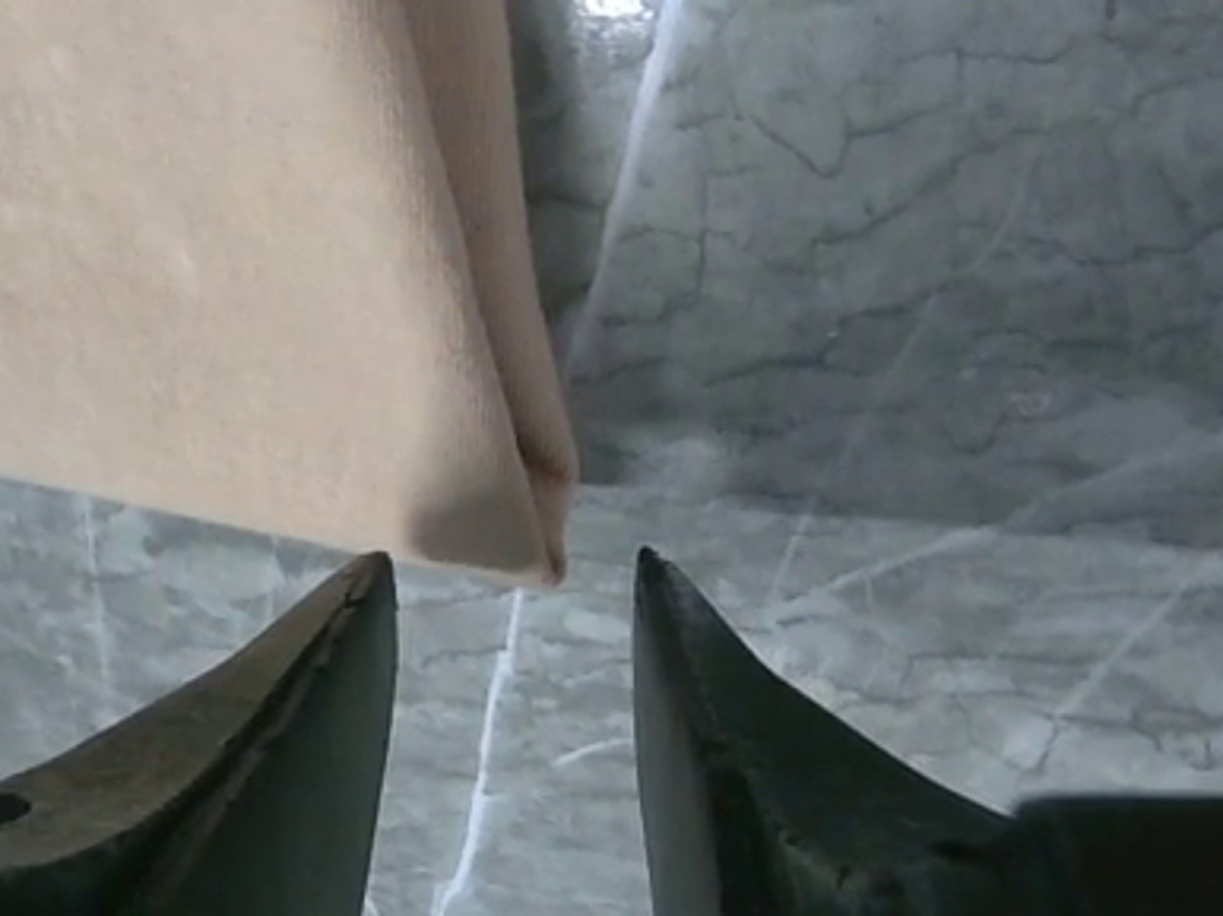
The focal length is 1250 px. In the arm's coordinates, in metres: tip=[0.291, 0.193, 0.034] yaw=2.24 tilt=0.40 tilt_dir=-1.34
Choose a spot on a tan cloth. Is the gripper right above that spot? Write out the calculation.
Tan cloth: at (11, 99)
Spot straight below the gripper: (521, 562)
Error right in the picture ≈ -0.065 m
Error up in the picture ≈ 0.047 m
Picture right, in the arm's axes = (cos(yaw), sin(yaw)) = (cos(2.24), sin(2.24)) = (-0.620, 0.784)
Picture up, in the arm's axes = (-sin(yaw), cos(yaw)) = (-0.784, -0.620)
Move = error right × picture right + error up × picture up = -0.065 × (-0.620, 0.784) + 0.047 × (-0.784, -0.620) = (0.003, -0.080) m
Target = tip + move = (0.291, 0.193) + (0.003, -0.080) = (0.294, 0.113) m
Length of the move = √(0.003² + (-0.080)²) = 0.080 m
Lined up (within 0.02 m)? 0.080 ≥ 0.02, so no
